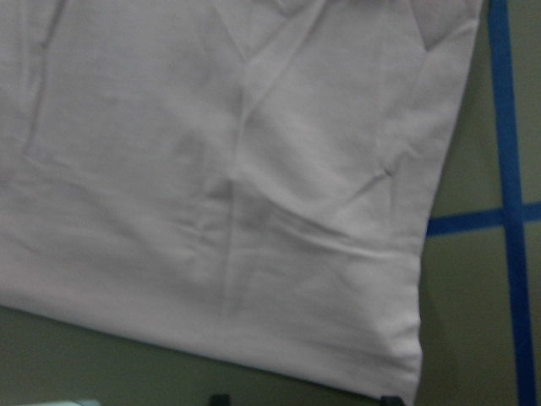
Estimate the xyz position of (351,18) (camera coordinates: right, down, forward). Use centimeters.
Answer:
(4.0, -9.2, 19.6)

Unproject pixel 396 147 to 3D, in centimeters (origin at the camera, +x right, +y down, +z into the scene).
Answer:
(6.5, -2.8, 20.4)

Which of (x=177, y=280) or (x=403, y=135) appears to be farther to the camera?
(x=177, y=280)

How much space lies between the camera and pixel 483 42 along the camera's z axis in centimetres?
19.4

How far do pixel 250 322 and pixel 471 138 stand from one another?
0.15 metres

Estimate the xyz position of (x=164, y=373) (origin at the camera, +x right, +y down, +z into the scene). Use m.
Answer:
(-0.065, 0.104, 0.236)

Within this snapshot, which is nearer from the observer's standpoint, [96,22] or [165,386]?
[96,22]

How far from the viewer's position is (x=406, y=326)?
21.4 centimetres

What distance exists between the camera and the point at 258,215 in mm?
216

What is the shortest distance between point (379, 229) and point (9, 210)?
0.21 meters

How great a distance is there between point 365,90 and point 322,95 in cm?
2.2

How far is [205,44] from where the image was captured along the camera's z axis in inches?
8.02

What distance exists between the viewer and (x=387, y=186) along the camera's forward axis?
208 millimetres

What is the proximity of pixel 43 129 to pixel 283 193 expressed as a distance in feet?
0.45

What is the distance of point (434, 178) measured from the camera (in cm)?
20.5

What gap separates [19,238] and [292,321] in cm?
16.7

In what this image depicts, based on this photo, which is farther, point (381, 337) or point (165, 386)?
point (165, 386)

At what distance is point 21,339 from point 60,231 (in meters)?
0.08

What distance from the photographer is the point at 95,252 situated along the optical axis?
227 millimetres

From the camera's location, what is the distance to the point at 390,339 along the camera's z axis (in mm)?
214

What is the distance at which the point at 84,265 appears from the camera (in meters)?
0.23
